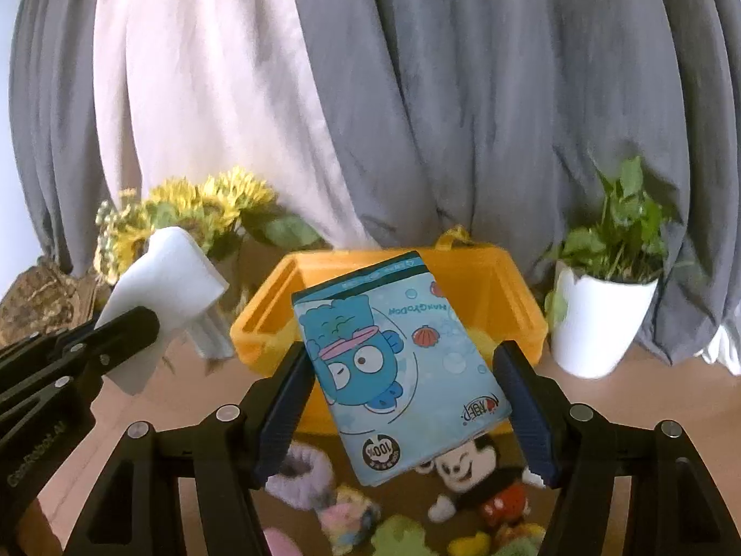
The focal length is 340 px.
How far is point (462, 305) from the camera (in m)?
0.444
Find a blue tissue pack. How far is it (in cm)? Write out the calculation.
Pixel: (393, 367)
Endpoints: (323, 396), (464, 328)
Size in pixels = √((464 − 323)² + (396 − 328)²) = 157 px
Physical size ≈ 4.8 cm
Distance = focal length × physical size ÷ size in pixels = 340 × 4.8 ÷ 157 = 10.4 cm
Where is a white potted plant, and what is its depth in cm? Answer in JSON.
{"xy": [597, 318], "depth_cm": 32.9}
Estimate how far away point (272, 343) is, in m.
0.265
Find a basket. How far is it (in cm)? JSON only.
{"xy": [268, 312], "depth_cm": 33.5}
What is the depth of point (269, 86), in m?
0.405
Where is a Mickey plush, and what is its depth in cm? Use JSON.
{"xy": [480, 481], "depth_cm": 23.7}
